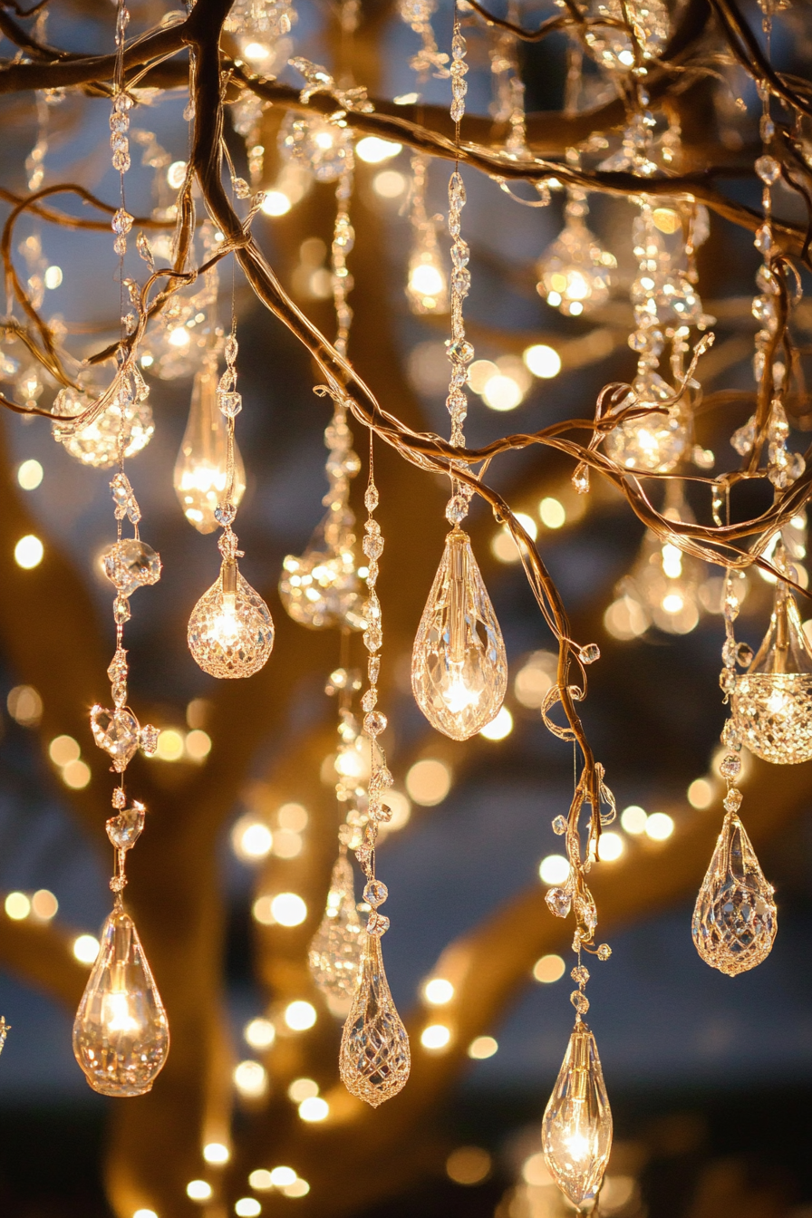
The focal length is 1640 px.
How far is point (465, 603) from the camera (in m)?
0.913
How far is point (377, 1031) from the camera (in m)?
0.968
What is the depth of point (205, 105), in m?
0.859
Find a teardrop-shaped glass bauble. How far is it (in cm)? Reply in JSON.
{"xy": [458, 648], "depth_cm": 90.7}
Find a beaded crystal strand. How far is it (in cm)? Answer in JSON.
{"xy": [372, 997], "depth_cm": 97.5}
